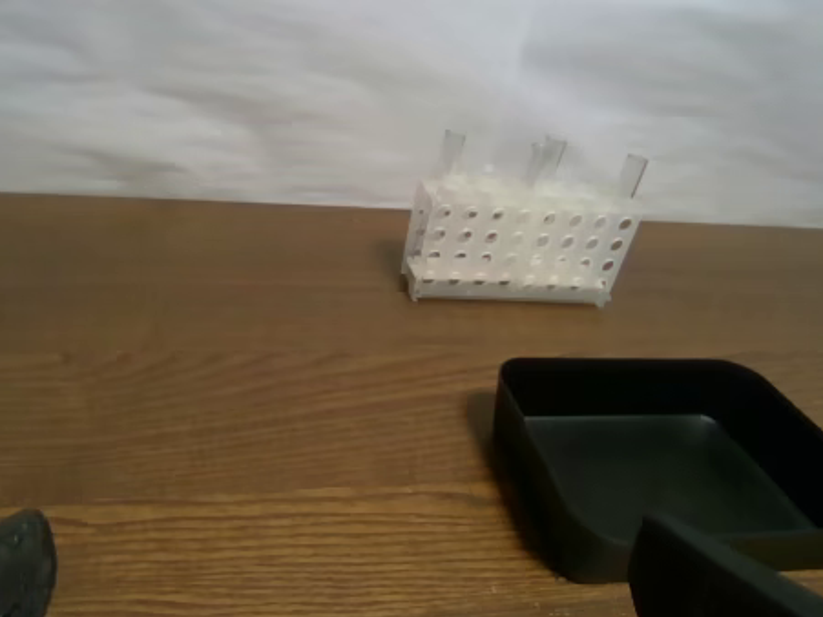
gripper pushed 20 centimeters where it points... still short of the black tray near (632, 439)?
Yep

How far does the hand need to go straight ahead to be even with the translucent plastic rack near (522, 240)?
Around 0.385 meters

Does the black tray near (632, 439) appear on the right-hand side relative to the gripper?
Yep

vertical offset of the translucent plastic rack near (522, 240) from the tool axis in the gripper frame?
0.070 meters down

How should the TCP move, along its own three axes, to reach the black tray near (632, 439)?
0.180 meters right, then 0.153 meters down, then 0.238 meters forward

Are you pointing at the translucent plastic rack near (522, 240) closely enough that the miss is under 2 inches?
Nope

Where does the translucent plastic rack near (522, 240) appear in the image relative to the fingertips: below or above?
Above

